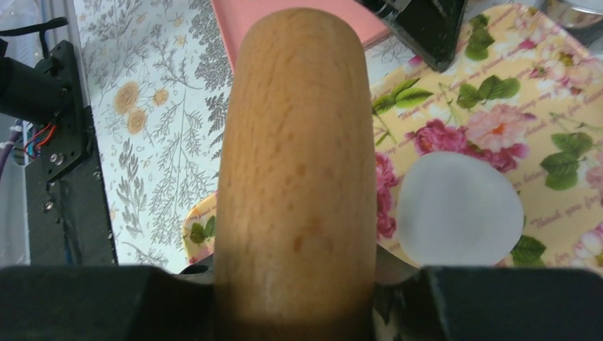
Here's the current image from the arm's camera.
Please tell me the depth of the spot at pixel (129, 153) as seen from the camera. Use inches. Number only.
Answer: 12.9
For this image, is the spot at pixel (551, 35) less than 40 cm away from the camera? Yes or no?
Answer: Yes.
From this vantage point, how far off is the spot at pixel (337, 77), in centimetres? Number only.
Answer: 6.6
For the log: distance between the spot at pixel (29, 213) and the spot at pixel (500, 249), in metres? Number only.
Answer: 0.480
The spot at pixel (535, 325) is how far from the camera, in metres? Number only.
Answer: 0.030
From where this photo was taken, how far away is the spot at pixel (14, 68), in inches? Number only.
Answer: 13.2
